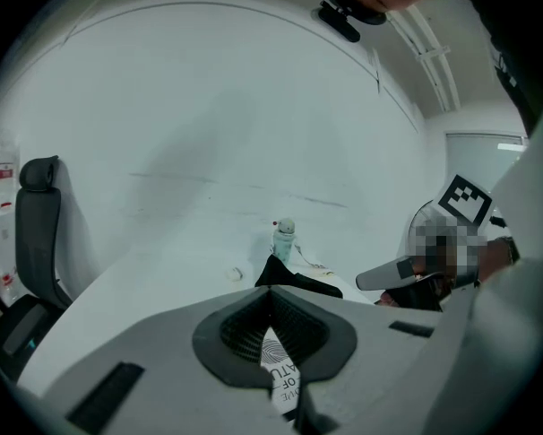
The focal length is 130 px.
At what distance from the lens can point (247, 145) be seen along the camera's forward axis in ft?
1.600

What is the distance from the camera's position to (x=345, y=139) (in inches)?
24.89

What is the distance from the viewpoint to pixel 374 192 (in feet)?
2.596

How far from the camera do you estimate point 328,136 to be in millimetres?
595

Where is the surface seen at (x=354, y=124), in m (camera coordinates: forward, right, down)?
(0.634, 0.487, -0.543)

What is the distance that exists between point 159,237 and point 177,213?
0.129m

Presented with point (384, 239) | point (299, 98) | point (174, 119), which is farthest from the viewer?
point (384, 239)

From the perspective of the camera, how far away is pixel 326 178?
63.8 cm

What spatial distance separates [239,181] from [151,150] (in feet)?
1.199

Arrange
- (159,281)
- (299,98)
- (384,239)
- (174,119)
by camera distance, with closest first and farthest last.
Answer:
(159,281)
(174,119)
(299,98)
(384,239)

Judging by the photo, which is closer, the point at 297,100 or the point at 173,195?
the point at 173,195

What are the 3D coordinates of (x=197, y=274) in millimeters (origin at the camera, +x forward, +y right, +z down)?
(407, -253, 195)

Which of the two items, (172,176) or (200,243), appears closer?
(172,176)

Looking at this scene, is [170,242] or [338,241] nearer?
[170,242]

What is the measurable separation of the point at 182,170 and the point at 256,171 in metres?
0.284

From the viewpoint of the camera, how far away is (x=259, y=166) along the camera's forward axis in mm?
520

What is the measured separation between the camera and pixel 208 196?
1.568ft

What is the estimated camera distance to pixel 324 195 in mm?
652

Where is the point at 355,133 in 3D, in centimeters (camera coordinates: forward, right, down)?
(64.8, 49.0, -48.9)

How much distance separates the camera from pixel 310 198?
62.7cm

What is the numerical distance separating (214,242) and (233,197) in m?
0.198

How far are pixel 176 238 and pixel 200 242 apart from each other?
0.099 m

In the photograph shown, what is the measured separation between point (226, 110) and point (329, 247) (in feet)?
2.719
